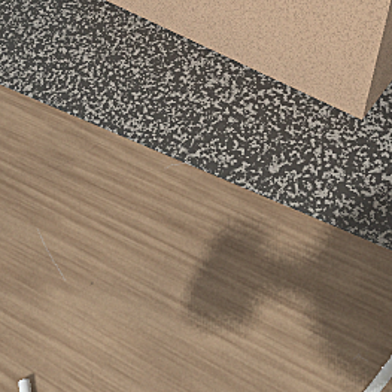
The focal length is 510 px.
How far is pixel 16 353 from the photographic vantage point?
0.741ft

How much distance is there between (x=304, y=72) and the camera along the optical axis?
0.268 metres

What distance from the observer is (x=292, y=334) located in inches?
8.40

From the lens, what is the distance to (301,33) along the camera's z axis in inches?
9.83

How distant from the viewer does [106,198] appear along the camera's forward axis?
263 mm

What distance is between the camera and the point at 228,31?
11.19 inches
